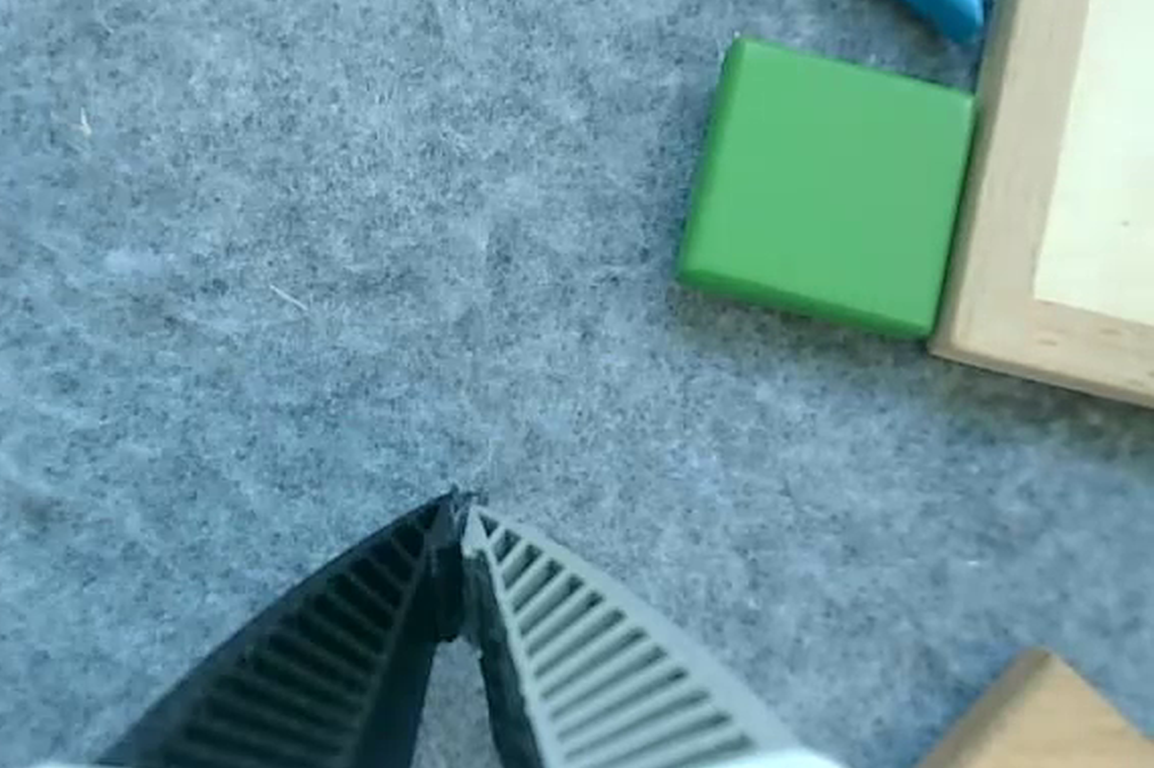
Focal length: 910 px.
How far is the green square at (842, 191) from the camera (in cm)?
12.5
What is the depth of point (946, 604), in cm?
13.0
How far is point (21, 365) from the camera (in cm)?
13.4
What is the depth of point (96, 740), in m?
0.130
